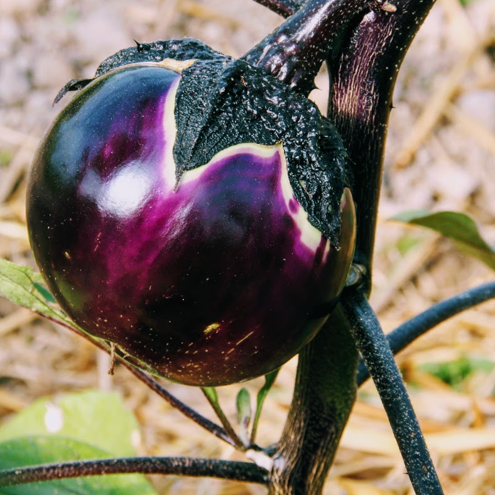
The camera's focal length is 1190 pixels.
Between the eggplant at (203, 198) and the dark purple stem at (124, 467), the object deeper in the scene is the dark purple stem.
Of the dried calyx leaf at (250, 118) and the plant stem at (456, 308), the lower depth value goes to the dried calyx leaf.
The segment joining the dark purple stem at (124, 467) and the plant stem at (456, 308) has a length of 11.8 cm.
